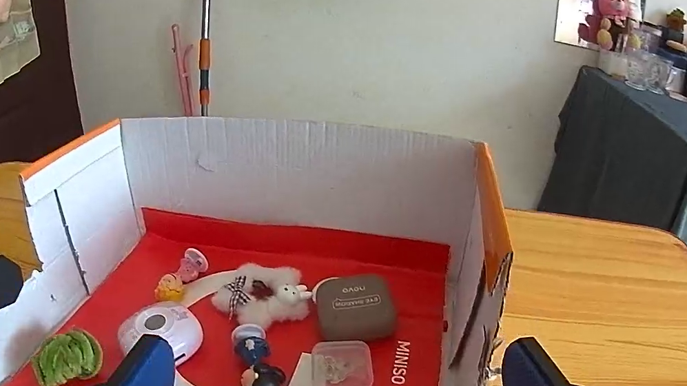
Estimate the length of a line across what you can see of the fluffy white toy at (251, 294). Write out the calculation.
Real size ≈ 6.2 cm
Endpoints: (217, 291), (309, 301)
Apparent size = √((309 − 217)² + (301 − 291)²) = 93 px
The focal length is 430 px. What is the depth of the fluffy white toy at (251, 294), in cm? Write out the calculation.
Distance from the camera = focal length × real size ÷ apparent size = 430 × 6.2 ÷ 93 = 28.7 cm
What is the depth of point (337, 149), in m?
0.284
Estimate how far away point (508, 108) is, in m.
1.184
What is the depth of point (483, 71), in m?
1.146
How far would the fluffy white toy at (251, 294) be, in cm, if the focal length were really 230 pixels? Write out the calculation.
Distance from the camera = focal length × real size ÷ apparent size = 230 × 6.2 ÷ 93 = 15.3 cm
